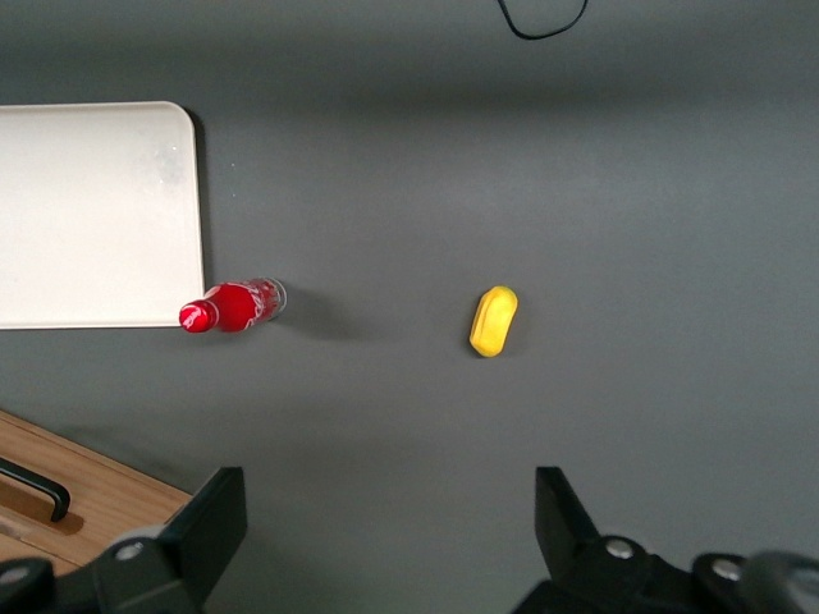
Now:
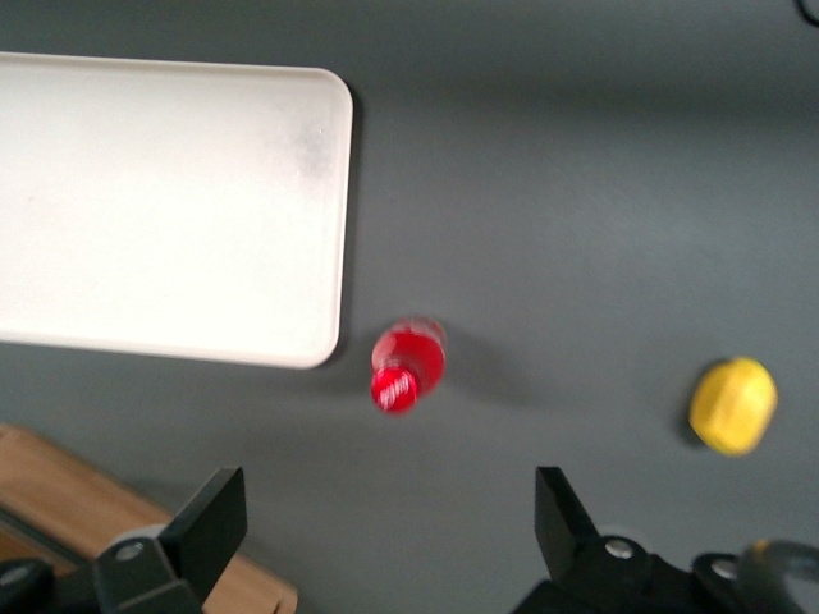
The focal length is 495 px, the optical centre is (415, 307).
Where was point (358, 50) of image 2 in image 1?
[195, 84]
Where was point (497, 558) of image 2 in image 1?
[344, 455]
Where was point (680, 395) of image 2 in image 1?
[463, 320]
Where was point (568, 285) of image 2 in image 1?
[370, 246]
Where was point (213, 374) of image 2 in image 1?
[115, 339]
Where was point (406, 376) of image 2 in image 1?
[199, 310]
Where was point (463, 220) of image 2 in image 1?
[287, 205]
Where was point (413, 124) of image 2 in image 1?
[242, 136]
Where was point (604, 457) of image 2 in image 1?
[413, 371]
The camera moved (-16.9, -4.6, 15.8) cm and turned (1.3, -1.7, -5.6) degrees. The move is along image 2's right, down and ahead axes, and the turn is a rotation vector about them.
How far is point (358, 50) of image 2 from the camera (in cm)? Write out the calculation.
Same point in image 1: (195, 84)
Lens distortion: small
Without the rotation = (195, 84) rotated by (-1.3, 1.7, 5.6) degrees = (236, 81)
Parallax in x = 236 − 358 = -122 px
Pixels from centre = 236 − 415 = -179 px
Depth = (focal length × move right − pixels from centre × move ahead) / parallax = (495 × (-16.9) − (-179) × 15.8) / (-122) = (-8365.5 − (-2828.2)) / (-122) = -5537.3 / (-122) = 45.4 cm
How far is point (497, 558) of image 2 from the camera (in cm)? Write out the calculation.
Same point in image 1: (344, 455)
Lens distortion: small
Without the rotation = (344, 455) rotated by (-1.3, 1.7, 5.6) degrees = (344, 460)
Parallax in x = 344 − 497 = -153 px
Pixels from centre = 344 − 415 = -71 px
Depth = (focal length × move right − pixels from centre × move ahead) / parallax = (495 × (-16.9) − (-71) × 15.8) / (-153) = (-8365.5 − (-1121.8)) / (-153) = -7243.7 / (-153) = 47.3 cm
